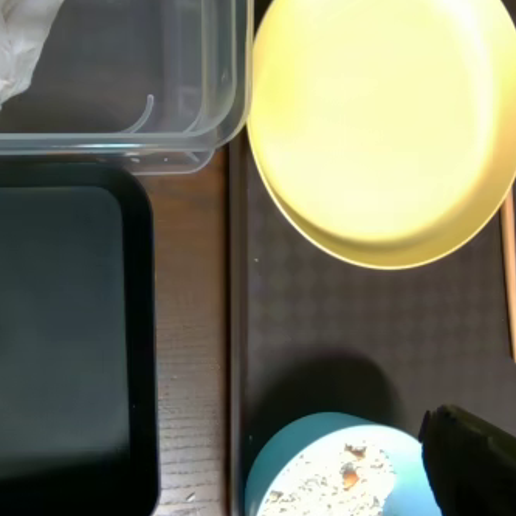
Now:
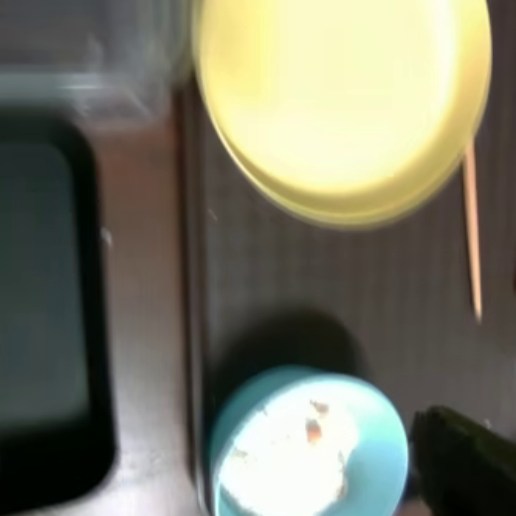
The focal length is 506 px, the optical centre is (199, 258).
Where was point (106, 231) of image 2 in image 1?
[154, 269]
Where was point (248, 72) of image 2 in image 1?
[293, 122]
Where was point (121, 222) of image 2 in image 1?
[168, 260]
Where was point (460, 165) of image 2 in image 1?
[500, 212]
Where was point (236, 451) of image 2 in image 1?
[272, 492]
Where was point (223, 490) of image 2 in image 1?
out of view
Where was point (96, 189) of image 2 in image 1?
[146, 231]
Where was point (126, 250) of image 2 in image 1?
[171, 289]
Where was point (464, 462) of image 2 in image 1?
on the gripper
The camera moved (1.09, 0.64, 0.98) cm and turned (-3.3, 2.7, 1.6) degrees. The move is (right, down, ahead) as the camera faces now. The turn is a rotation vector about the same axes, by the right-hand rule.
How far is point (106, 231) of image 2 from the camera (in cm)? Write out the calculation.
Same point in image 1: (154, 269)
Lens distortion: small
Corrected for the turn = (154, 269) rotated by (3.3, -2.7, -1.6) degrees = (130, 241)
Parallax in x = 130 - 106 = 24 px
Pixels from centre = 130 - 199 = -69 px
Depth = (focal length * move right - pixels from centre * move ahead) / parallax = (506 * 1.09 - (-69) * 0.98) / 24 = (551.54 - (-67.62)) / 24 = 619.16 / 24 = 25.8 cm
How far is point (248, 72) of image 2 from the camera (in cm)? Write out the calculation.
Same point in image 1: (293, 122)
Lens distortion: small
Corrected for the turn = (293, 122) rotated by (3.3, -2.7, -1.6) degrees = (266, 89)
Parallax in x = 266 - 248 = 18 px
Pixels from centre = 266 - 199 = 67 px
Depth = (focal length * move right - pixels from centre * move ahead) / parallax = (506 * 1.09 - 67 * 0.98) / 18 = (551.54 - 65.66) / 18 = 485.88 / 18 = 27.0 cm
